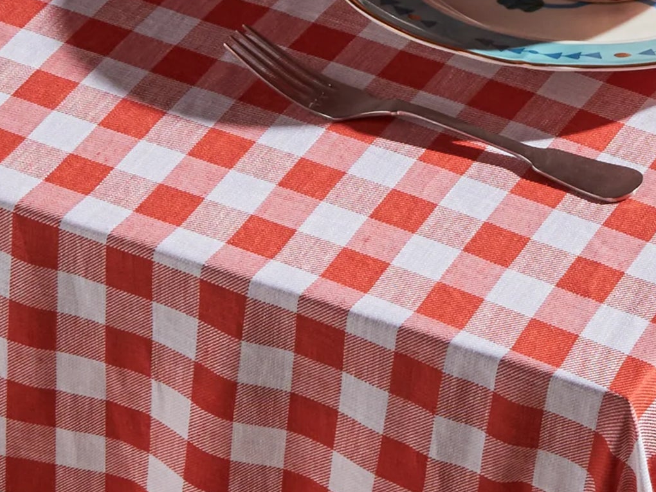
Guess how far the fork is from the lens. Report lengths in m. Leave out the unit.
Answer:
1.69
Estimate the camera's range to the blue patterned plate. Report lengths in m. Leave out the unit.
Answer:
1.72
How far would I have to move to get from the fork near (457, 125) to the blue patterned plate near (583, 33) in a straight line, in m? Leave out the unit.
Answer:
0.08
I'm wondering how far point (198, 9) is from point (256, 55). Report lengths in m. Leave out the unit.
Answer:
0.05
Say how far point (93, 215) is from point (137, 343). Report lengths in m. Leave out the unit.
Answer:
0.06
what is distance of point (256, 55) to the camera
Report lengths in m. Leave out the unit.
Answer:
1.71
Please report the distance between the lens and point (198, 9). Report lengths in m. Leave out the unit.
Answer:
1.75
